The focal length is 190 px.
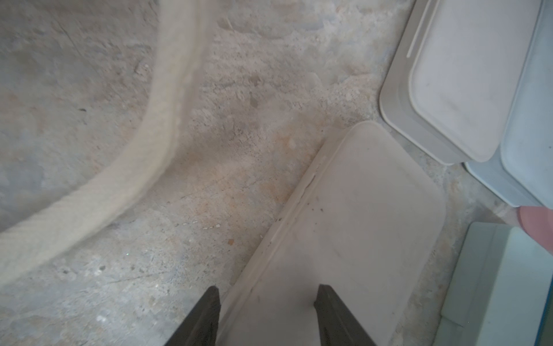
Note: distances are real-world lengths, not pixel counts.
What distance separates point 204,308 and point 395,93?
0.158 m

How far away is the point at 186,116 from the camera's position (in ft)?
0.374

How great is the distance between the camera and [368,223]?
112 millimetres

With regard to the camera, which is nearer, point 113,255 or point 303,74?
point 113,255

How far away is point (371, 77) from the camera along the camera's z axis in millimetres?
147

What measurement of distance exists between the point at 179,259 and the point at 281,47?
0.460ft

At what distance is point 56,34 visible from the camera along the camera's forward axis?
9.9cm

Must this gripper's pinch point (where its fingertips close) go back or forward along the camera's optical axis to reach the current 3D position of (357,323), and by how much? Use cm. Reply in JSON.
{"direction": "back", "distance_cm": 2.8}

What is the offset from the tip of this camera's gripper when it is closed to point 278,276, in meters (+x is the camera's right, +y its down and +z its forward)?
(0.004, -0.007, 0.000)

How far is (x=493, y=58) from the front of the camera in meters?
0.141

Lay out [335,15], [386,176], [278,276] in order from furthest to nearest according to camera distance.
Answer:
1. [335,15]
2. [386,176]
3. [278,276]

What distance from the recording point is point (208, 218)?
115 millimetres

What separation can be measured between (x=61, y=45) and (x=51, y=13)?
0.015m

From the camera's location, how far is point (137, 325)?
10.5cm

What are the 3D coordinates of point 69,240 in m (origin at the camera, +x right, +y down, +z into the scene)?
(-0.101, 0.028, 0.098)

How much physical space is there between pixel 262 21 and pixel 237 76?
0.131ft

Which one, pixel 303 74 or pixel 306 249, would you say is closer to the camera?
pixel 306 249

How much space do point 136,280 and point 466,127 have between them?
0.227 metres

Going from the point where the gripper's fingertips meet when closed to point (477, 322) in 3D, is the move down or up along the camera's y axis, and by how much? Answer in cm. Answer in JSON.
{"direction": "down", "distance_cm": 4.4}

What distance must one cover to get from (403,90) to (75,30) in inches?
7.46

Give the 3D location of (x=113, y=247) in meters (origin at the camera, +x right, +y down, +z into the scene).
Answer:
(-0.082, 0.032, 0.103)

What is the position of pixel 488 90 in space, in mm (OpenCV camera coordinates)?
(158, -61, 140)

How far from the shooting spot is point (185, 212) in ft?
0.367

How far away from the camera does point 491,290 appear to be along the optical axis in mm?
141

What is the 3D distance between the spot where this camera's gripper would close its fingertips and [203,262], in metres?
0.044

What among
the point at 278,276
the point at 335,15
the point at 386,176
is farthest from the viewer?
the point at 335,15

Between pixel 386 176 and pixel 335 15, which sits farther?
pixel 335 15
